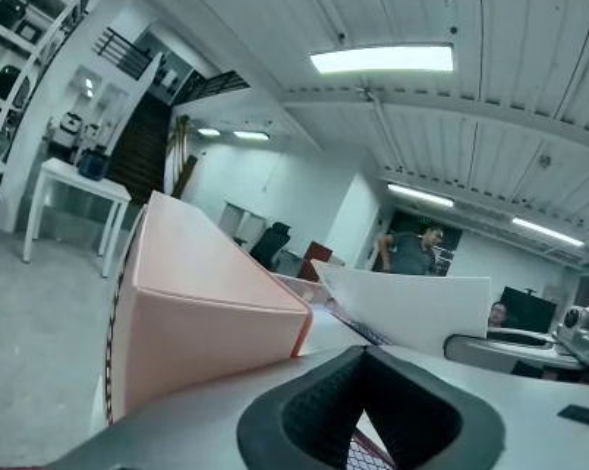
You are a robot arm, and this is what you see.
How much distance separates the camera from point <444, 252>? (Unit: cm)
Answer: about 371.0 centimeters
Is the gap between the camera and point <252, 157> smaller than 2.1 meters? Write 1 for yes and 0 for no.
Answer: 0
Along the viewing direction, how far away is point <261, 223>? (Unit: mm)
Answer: about 4037 millimeters
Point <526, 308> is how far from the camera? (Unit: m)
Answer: about 2.653 meters
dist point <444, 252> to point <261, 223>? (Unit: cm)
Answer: about 359.6 centimeters
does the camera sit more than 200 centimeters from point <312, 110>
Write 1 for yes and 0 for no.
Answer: 1
